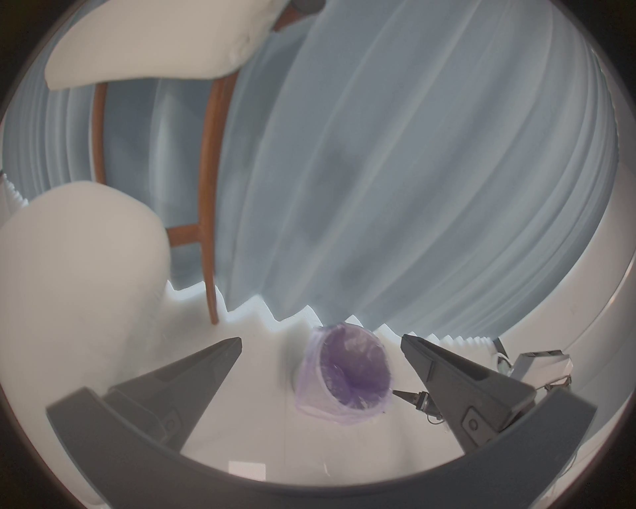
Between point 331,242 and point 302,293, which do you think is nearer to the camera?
point 331,242

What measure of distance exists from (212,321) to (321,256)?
42.1 cm

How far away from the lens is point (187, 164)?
25.7cm

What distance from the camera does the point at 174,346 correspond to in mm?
398

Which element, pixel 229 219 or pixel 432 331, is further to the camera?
pixel 432 331

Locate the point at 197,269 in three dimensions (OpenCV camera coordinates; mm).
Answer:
(-402, 49, 506)

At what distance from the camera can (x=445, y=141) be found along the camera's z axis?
0.274 meters

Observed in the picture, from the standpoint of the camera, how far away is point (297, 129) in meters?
0.247

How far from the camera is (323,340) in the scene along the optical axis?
454 millimetres

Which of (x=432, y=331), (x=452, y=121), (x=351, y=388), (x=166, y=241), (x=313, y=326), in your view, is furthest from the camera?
(x=432, y=331)

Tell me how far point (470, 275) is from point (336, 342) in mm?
588

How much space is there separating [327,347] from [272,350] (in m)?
0.192

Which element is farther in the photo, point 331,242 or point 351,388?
point 351,388

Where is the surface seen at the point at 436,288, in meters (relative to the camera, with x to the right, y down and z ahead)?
(0.422, 0.118, 0.530)

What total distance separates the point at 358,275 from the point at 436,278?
284 mm

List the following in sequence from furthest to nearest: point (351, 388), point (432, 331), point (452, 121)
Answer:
1. point (432, 331)
2. point (351, 388)
3. point (452, 121)

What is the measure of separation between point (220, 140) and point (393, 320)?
81.9 centimetres

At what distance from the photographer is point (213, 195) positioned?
0.729ft

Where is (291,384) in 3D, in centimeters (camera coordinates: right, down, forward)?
(-8.3, 42.0, 47.3)

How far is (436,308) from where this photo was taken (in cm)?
66.5

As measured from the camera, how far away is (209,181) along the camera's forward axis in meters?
0.201

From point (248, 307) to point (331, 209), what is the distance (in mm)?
484

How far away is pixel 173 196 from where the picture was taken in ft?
0.944
